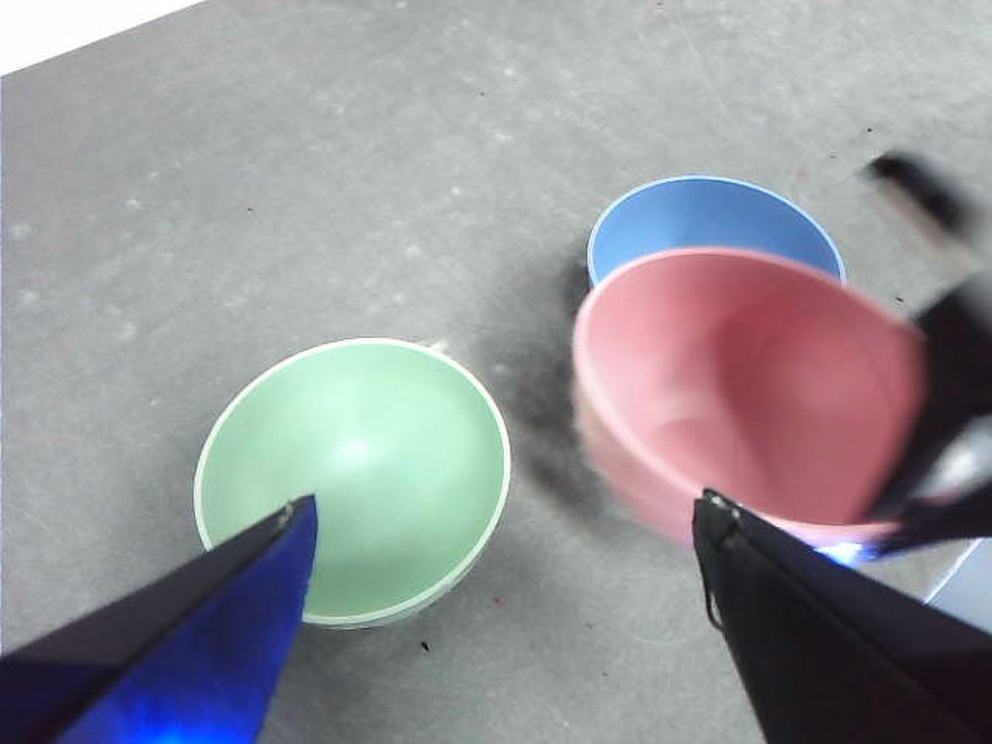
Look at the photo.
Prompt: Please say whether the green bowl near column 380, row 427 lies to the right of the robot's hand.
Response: no

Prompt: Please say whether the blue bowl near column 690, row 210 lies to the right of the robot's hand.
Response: yes

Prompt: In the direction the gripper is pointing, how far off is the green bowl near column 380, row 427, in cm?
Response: 25.7

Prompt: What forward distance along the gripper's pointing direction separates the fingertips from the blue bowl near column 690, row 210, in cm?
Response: 38.0

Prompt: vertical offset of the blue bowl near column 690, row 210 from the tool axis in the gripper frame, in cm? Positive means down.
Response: -0.7

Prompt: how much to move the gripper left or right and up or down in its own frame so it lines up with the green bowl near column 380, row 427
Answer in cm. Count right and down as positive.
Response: [-7.4, 10.1]

